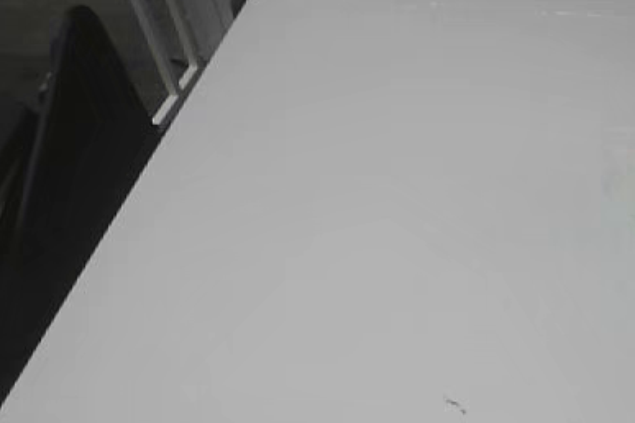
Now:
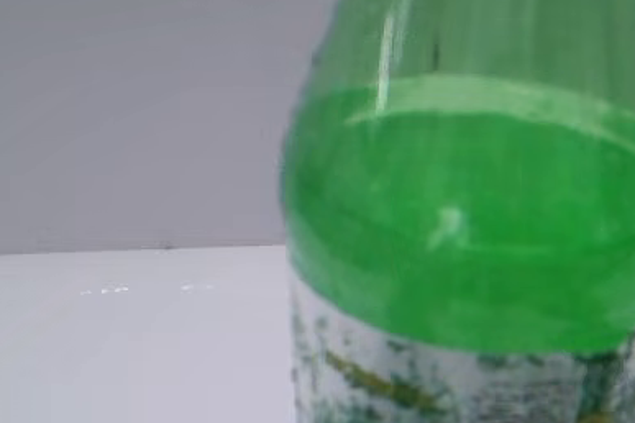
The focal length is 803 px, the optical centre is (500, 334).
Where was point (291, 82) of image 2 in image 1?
out of view
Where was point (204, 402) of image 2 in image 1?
[594, 77]
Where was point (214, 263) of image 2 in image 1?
[598, 5]
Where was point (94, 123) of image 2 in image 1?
out of view
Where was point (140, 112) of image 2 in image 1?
out of view
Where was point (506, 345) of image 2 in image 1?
out of view
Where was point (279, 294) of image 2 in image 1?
out of view
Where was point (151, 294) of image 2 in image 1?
[565, 20]
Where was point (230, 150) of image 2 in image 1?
out of view
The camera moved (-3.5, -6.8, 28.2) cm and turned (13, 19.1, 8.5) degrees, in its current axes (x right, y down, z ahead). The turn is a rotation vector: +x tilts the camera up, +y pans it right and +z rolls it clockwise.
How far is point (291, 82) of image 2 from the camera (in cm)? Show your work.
Match in image 1: out of view, so can't triangulate
Estimated depth ~ 35.5 cm
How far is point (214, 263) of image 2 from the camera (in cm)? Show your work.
Match in image 1: (598, 5)
Lens distortion: small
With the camera's turn undone = (598, 5) rotated by (-13, -19.1, -8.5) degrees = (294, 208)
Parallax in x = 294 - 214 = 80 px
Pixels from centre = 294 - 500 = -206 px
Depth = (focal length * move right - pixels from centre * move ahead) / parallax = (803 * (-3.5) - (-206) * 28.2) / 80 = (-2810.5 - (-5809.2)) / 80 = 2998.7 / 80 = 37.5 cm
